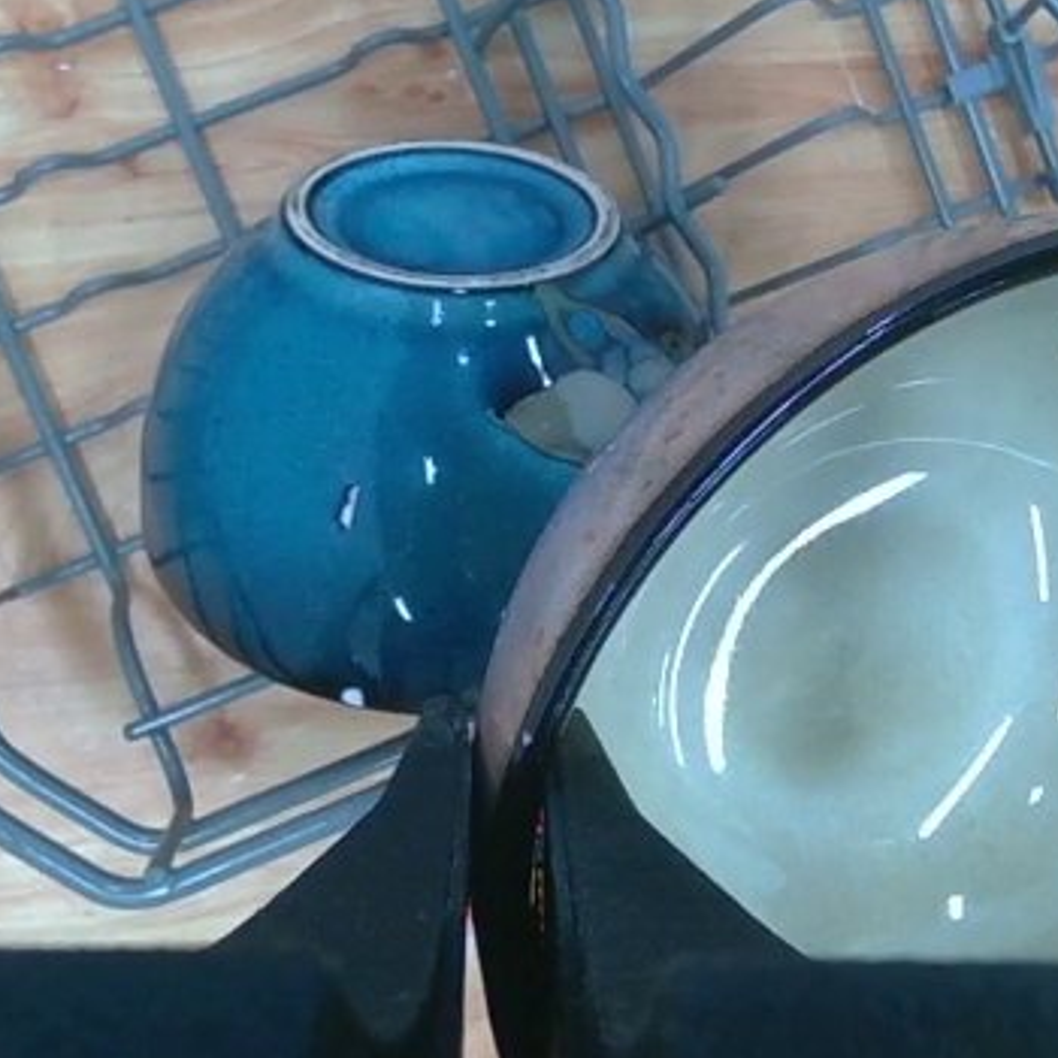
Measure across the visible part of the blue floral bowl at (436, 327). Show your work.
Physical size ≈ 10.9 cm
Edge pixels: (231, 654), (549, 162)
Size in the image = √((549 − 231)² + (654 − 162)²) = 586 px
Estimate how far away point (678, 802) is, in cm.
17.5
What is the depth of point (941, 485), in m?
0.171
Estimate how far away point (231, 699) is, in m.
0.319
